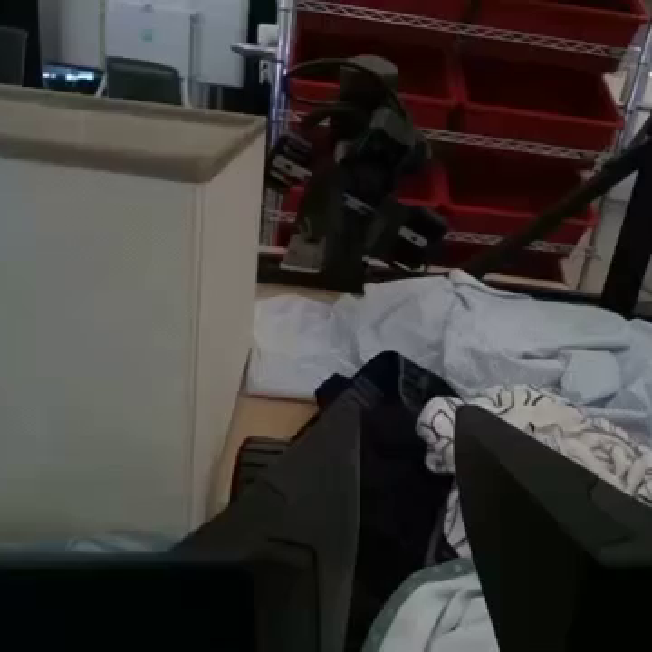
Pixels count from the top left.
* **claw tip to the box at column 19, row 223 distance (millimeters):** 177
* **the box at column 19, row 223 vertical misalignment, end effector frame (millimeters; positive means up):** 20
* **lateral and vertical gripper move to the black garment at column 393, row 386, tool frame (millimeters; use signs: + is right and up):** (14, -128)
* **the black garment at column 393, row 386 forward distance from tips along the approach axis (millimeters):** 291
